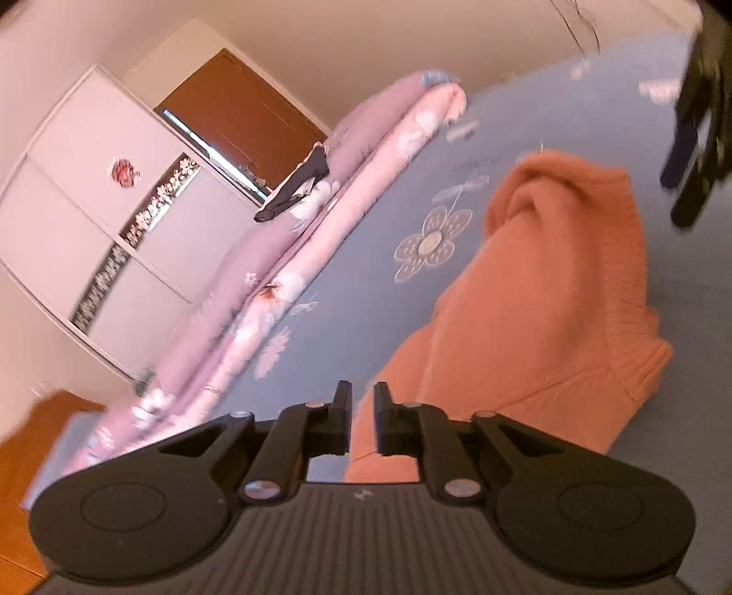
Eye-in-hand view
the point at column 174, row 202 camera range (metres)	1.93
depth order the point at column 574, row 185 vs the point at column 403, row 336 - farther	point at column 403, row 336
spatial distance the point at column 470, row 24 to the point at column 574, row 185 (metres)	1.49
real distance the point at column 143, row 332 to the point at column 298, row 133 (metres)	1.88
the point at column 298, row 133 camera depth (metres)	2.45
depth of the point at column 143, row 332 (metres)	1.97
